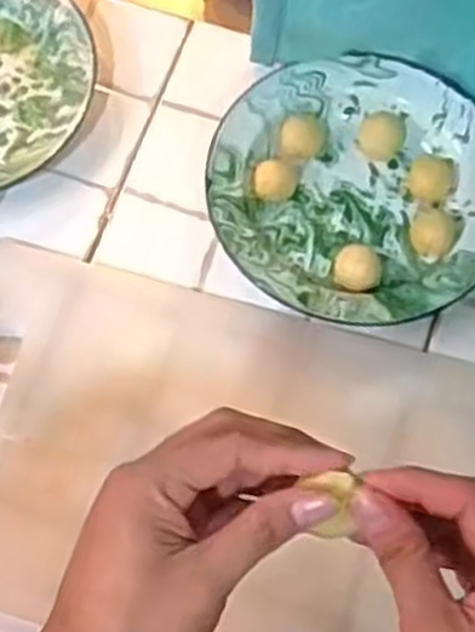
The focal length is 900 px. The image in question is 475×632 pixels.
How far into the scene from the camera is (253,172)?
0.68 meters

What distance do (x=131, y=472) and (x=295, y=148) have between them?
0.39m

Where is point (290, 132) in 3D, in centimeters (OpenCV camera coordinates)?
(3.9, -13.8, 69.5)

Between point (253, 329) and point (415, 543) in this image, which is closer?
point (415, 543)

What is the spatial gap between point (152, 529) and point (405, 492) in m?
0.10

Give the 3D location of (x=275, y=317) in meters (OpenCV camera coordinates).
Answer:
(0.026, 0.002, 0.639)

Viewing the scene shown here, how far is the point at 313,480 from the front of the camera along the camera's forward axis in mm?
381

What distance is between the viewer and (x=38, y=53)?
718 mm

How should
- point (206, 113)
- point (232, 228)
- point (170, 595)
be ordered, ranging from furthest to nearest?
point (206, 113) → point (232, 228) → point (170, 595)

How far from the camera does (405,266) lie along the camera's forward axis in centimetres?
66.6

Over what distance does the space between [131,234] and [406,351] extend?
0.712 feet

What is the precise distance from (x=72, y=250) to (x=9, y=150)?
0.09 metres

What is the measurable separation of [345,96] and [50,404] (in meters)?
0.32

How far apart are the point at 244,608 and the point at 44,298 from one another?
255mm

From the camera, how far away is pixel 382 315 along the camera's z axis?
0.62 m

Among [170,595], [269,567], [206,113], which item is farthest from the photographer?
[206,113]

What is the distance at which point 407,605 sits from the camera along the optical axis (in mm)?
358

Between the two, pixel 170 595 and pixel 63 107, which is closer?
pixel 170 595

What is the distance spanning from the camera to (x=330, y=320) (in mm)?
624

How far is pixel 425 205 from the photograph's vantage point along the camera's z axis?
2.238 ft

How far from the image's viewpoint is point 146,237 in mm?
669

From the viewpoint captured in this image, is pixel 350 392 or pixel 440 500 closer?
pixel 440 500

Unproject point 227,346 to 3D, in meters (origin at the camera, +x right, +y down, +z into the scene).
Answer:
(-0.008, 0.022, 0.630)
